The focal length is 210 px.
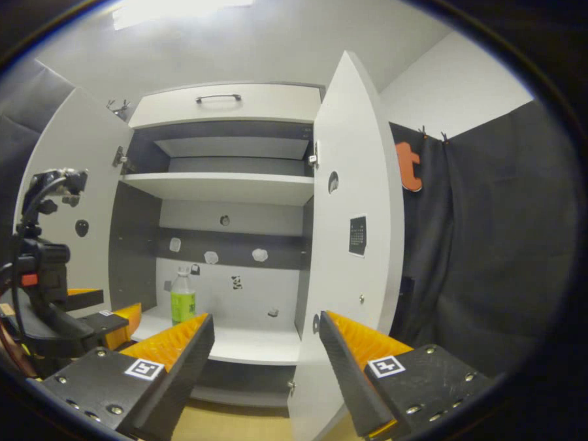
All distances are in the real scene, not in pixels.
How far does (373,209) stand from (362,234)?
3.2 centimetres

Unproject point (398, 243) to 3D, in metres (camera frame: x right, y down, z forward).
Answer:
(0.082, 0.019, 0.147)

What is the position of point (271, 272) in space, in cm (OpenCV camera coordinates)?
(-6.8, 18.6, 63.2)

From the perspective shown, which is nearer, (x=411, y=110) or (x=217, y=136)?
(x=217, y=136)

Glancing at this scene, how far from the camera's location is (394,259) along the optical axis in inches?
5.69

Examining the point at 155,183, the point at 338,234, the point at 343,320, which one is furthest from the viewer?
the point at 155,183

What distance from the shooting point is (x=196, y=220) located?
613 mm

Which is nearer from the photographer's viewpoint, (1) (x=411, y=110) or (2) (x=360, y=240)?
(2) (x=360, y=240)

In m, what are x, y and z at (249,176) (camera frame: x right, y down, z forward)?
(-0.091, -0.104, 0.418)

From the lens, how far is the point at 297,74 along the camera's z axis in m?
1.413

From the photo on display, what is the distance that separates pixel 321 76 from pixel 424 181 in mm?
1392

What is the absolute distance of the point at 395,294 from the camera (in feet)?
0.461

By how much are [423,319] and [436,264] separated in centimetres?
31.9

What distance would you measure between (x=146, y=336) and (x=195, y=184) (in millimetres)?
461

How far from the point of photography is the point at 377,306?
0.145 m

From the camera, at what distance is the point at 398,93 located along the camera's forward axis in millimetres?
1366

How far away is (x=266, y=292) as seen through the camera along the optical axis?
621 mm

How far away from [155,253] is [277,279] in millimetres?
414

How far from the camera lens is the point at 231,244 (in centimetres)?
62.3

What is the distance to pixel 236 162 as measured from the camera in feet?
2.158

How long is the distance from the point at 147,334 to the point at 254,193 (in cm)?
51.7

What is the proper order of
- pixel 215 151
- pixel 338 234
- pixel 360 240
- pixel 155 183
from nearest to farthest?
pixel 360 240 → pixel 338 234 → pixel 155 183 → pixel 215 151
